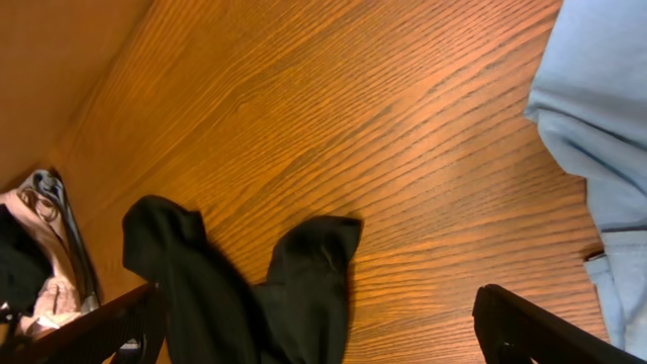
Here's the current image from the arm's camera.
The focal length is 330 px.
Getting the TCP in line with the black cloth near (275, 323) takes 5.5 centimetres to the left and 24.7 centimetres down.
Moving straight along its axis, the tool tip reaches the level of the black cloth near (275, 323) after 21.3 centimetres.
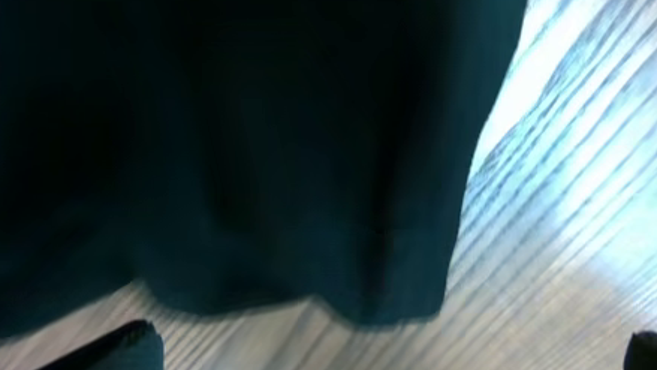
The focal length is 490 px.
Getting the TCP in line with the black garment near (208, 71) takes 4.3 centimetres to the left and 4.4 centimetres up.
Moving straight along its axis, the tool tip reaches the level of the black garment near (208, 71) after 4.2 centimetres.
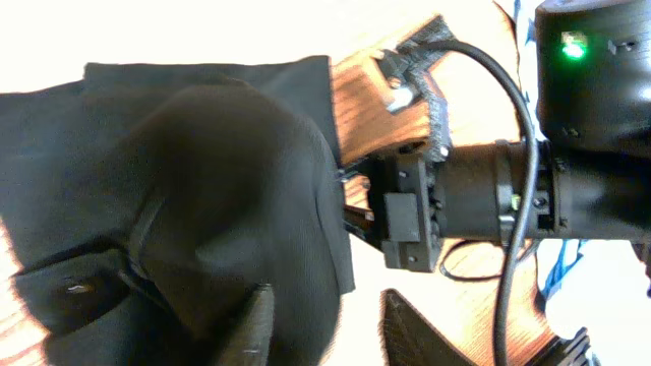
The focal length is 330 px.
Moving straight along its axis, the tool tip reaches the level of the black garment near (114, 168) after 11.8 centimetres.
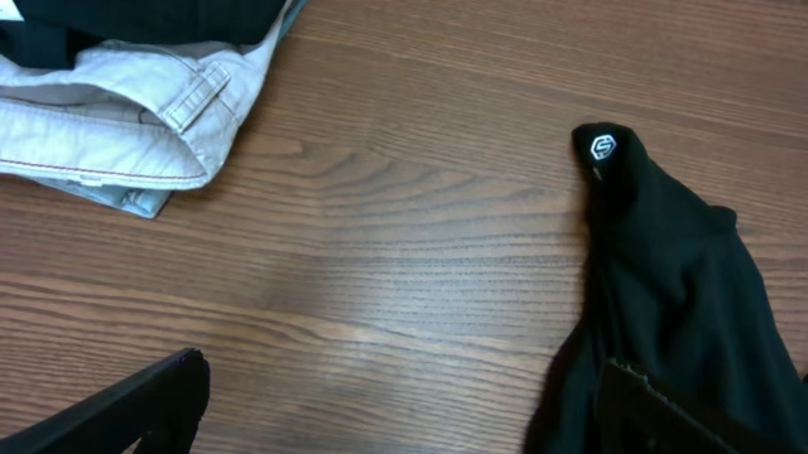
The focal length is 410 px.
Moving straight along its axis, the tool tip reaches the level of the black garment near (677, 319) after 13.6 centimetres.
